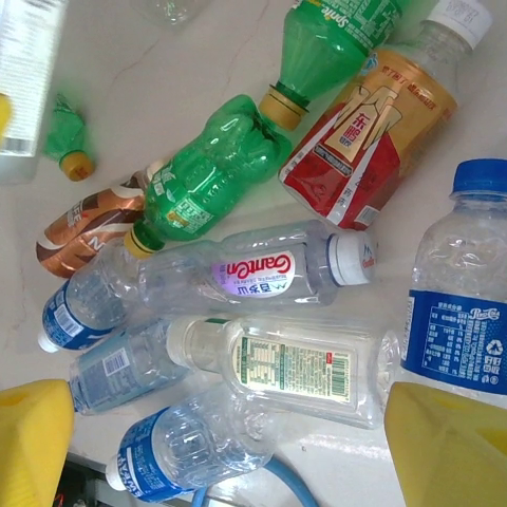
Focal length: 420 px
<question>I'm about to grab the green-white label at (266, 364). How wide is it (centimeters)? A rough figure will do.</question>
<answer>3 centimeters</answer>
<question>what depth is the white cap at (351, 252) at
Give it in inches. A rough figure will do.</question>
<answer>9 inches</answer>
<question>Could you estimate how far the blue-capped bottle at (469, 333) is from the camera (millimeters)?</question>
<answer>188 millimeters</answer>
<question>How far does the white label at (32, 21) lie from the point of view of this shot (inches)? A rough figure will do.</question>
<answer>10 inches</answer>
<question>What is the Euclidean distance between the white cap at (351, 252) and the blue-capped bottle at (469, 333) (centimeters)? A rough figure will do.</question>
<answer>7 centimeters</answer>
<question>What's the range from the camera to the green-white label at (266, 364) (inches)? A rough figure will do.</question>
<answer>10 inches</answer>
